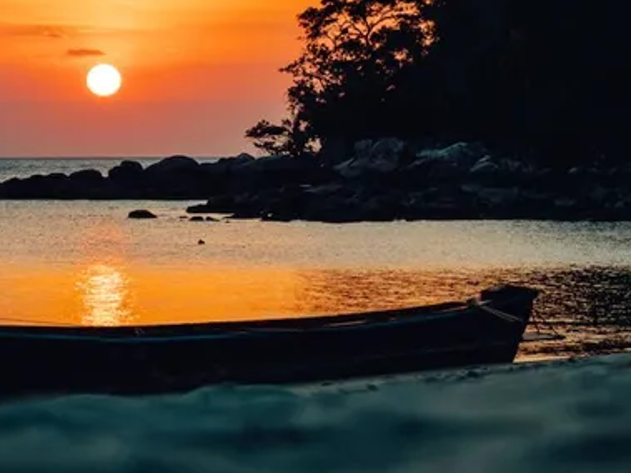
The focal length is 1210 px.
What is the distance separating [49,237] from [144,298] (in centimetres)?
2383

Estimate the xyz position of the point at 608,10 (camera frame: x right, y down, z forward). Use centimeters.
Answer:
(1878, -1448, 7757)

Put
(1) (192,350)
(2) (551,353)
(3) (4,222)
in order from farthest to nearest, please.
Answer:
(3) (4,222), (2) (551,353), (1) (192,350)

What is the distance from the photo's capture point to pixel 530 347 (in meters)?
23.0

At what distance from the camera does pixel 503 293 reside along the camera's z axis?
19902 mm

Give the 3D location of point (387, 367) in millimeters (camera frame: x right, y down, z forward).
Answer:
(1061, 1943, 18245)

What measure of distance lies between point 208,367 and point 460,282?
746 inches

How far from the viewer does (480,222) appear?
207 feet

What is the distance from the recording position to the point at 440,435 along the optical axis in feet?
17.1

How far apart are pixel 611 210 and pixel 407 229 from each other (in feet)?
44.8

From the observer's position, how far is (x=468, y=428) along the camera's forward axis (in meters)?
5.28

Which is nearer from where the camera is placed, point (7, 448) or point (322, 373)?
point (7, 448)

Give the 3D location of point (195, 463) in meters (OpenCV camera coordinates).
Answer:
(-0.47, 0.89, 4.78)

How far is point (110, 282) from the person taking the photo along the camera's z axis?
36850 mm

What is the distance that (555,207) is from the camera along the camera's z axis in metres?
66.3

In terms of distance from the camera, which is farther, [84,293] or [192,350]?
[84,293]

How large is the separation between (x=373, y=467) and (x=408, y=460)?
162 millimetres

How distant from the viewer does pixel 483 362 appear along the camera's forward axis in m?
19.4

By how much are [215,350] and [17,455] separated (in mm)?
11910

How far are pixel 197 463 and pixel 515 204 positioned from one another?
6362 centimetres

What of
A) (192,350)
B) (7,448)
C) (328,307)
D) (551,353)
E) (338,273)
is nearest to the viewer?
(7,448)

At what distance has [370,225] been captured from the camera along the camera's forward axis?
60622 millimetres

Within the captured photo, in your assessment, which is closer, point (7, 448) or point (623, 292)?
point (7, 448)
